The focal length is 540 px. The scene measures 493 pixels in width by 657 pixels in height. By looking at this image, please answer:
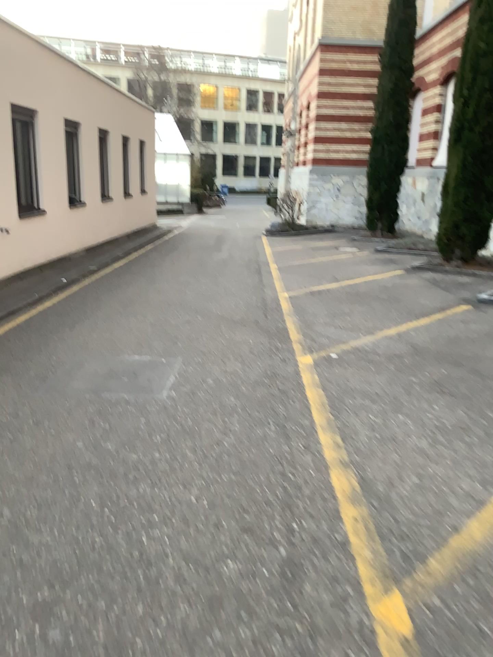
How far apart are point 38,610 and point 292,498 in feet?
4.26

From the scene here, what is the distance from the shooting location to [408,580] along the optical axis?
2242 mm

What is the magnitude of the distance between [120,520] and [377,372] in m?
2.85

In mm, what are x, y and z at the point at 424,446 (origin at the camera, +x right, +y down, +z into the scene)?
(1116, 785, 3406)

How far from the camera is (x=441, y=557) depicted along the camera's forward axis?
238cm

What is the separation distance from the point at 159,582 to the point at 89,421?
1.70 metres

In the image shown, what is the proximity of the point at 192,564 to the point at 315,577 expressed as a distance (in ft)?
1.71

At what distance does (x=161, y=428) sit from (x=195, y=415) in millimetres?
292

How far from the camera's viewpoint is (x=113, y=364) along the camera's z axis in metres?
4.83

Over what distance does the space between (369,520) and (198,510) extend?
0.84 m

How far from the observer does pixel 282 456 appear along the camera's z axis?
128 inches

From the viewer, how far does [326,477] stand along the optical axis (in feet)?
9.98

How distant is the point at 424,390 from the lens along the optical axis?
14.4 ft

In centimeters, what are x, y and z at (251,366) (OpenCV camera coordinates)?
(5, 40, 478)

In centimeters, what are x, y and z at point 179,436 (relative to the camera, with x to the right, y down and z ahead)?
(-42, 74, 350)

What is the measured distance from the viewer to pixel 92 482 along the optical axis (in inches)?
116

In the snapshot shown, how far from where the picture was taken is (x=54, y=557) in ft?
7.72

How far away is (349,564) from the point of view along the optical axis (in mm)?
2328
